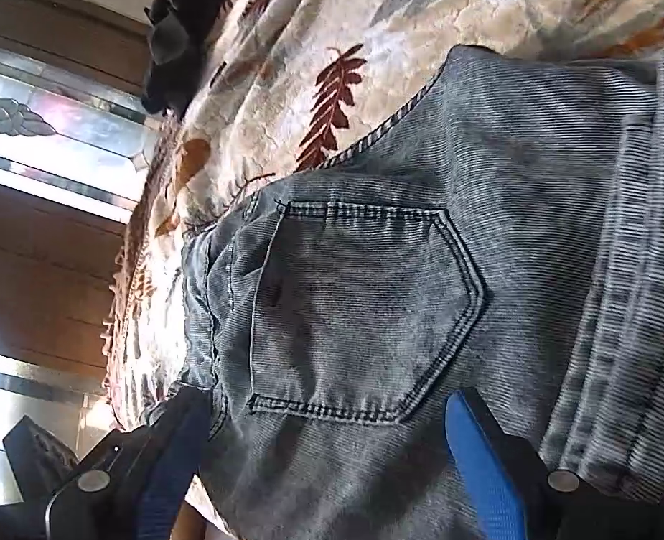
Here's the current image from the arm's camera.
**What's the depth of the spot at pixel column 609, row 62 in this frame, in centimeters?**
14.0

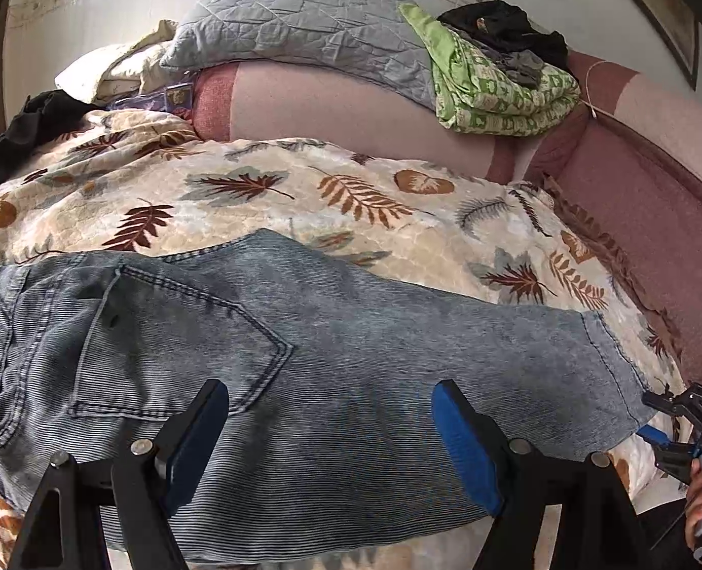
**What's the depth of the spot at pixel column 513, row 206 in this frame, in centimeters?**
57.6

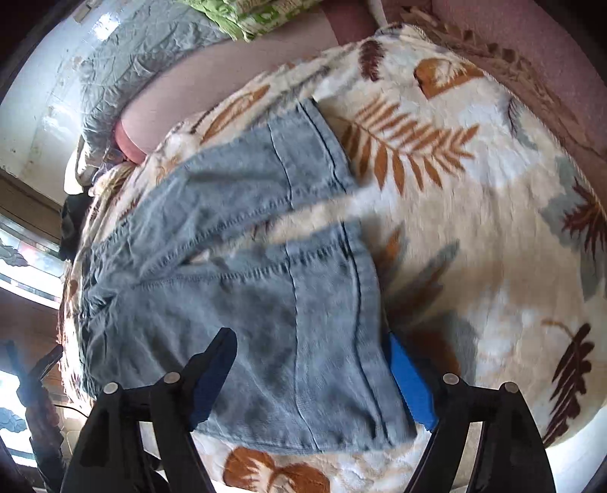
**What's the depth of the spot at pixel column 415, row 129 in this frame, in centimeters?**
19.0

